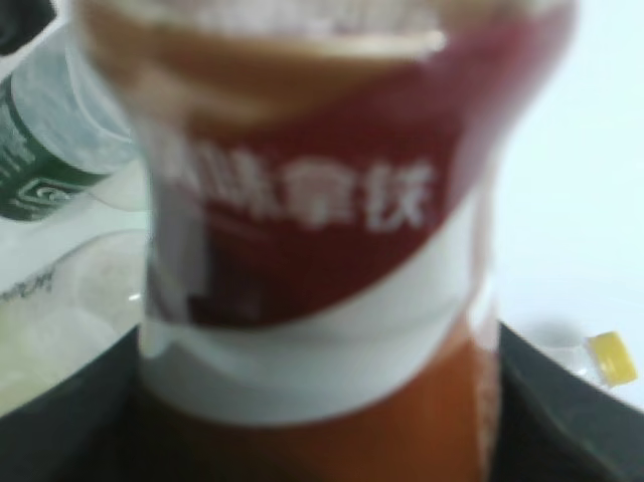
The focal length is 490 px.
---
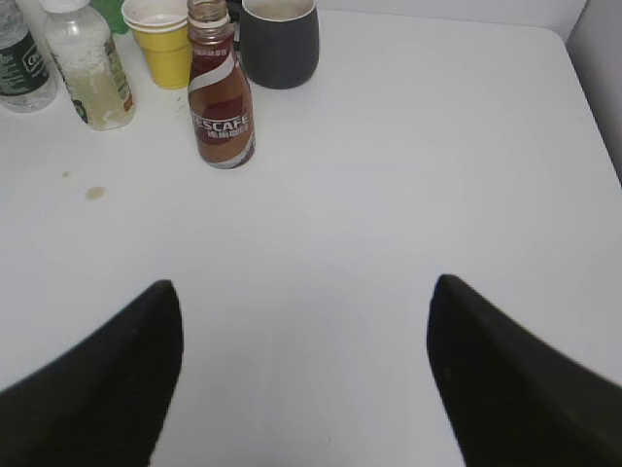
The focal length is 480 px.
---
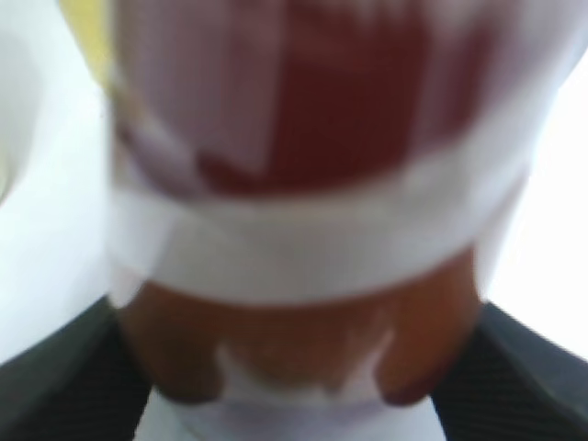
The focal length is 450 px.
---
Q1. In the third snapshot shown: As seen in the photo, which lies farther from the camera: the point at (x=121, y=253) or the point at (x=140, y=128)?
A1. The point at (x=140, y=128) lies farther out.

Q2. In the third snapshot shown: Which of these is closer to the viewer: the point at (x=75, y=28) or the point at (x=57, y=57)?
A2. The nearer one is the point at (x=75, y=28).

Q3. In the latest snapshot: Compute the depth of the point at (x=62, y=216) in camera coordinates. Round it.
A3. It's about 0.14 meters away.

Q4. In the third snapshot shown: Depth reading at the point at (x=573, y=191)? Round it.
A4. Its depth is about 0.17 meters.

